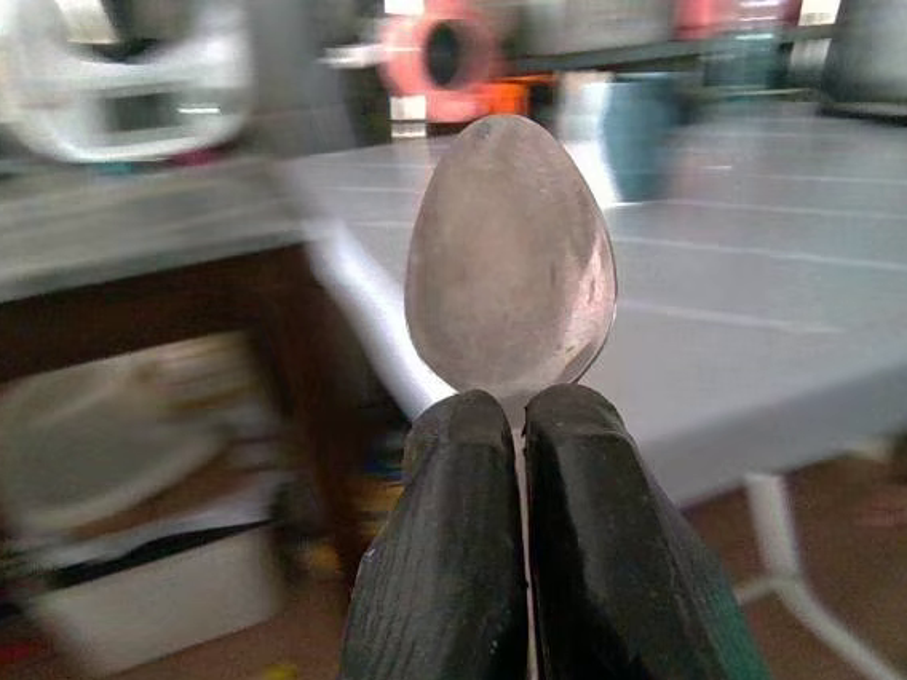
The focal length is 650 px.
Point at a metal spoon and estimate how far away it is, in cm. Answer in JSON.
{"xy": [511, 256], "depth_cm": 12.8}
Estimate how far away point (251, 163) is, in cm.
82.6
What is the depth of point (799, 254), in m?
0.393
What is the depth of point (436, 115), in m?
0.870
